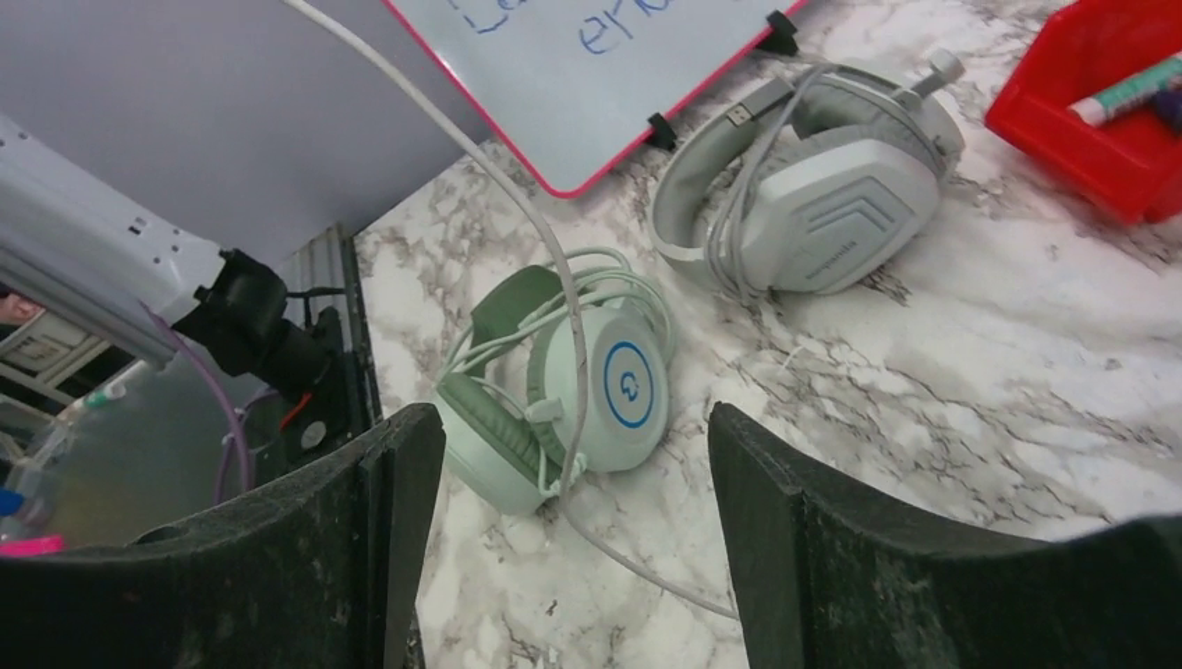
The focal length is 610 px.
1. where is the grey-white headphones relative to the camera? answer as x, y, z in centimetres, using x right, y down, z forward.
13.2, -7.6, 33.6
